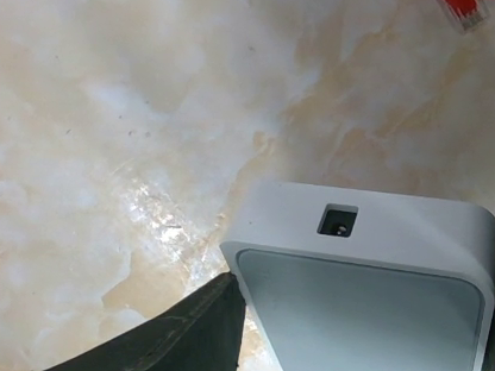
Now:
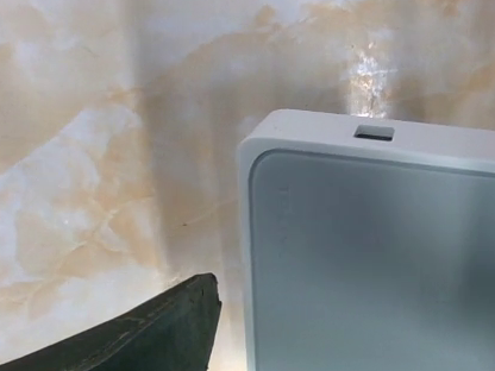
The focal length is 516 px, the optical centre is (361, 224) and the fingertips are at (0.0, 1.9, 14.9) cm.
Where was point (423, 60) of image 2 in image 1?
[393, 89]
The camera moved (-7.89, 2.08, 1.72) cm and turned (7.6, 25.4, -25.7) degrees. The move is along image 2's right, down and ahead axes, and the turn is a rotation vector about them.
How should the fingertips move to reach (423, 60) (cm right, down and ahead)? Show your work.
In image 1: (393, 89)
Lens distortion: small
Without the rotation = (393, 89) rotated by (-7.6, -25.4, 25.7) degrees = (208, 130)
Parallax in x = 208 - 423 = -215 px
Pixels from centre = 208 - 361 = -153 px
Depth = (focal length × move right - pixels from centre × move ahead) / parallax = (516 × (-7.89) - (-153) × 1.72) / (-215) = (-4071.24 - (-263.16)) / (-215) = -3808.08 / (-215) = 17.7 cm
Right of the camera = (x - centre x) × depth / focal length = (423 - 361) × 17.7 / 516 = 2.1 cm
Down from the camera = (y - centre y) × depth / focal length = (60 - 224) × 17.7 / 516 = -5.6 cm
Offset = (right, down, depth) - fingertips = (2.1, -5.6, 17.7) - (0.0, 1.9, 14.9) = (2.1, -7.5, 2.8) cm
Between the fingers? no
